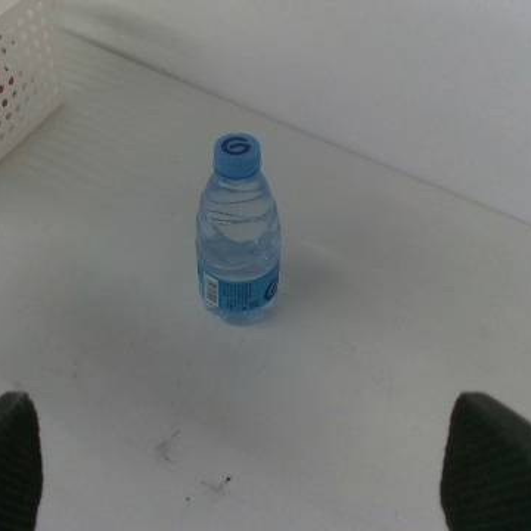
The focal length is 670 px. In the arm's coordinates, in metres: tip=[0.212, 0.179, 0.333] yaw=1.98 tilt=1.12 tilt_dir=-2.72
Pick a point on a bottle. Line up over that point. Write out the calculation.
Bottle: at (241, 235)
Spot straight below the gripper: below the picture
Gap right in the picture ≈ 0.010 m
Gap up in the picture ≈ 0.278 m
Picture right, in the arm's axes = (cos(yaw), sin(yaw)) = (cos(1.98), sin(1.98)) = (-0.398, 0.917)
Picture up, in the arm's axes = (-sin(yaw), cos(yaw)) = (-0.917, -0.398)
Move = gap right × picture right + gap up × picture up = 0.010 × (-0.398, 0.917) + 0.278 × (-0.917, -0.398) = (-0.259, -0.101) m
Target = tip + move = (0.212, 0.179) + (-0.259, -0.101) = (-0.047, 0.078) m
Length of the move = √((-0.259)² + (-0.101)²) = 0.278 m
Lined up to begin with (within 0.02 m)? 0.278 ≥ 0.02, so no
